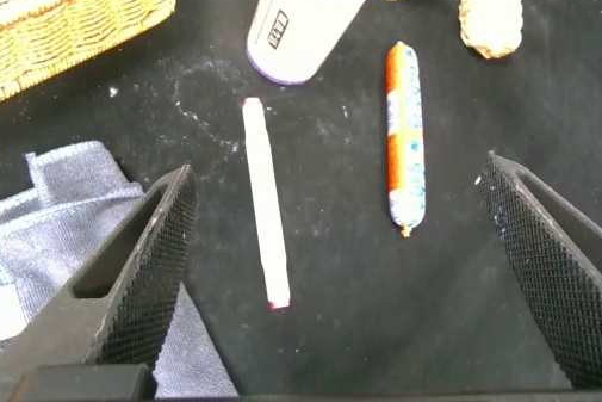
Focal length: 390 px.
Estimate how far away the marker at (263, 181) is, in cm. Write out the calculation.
Physical size ≈ 15.5 cm
Edges: (252, 98), (280, 308)
Size in pixels = √((280 - 252)² + (308 - 98)²) = 212 px
Distance from the camera = focal length × physical size / size in pixels = 390 × 15.5 / 212 = 28.5 cm
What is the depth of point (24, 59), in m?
0.226
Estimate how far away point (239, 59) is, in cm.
30.8
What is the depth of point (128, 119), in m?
0.264
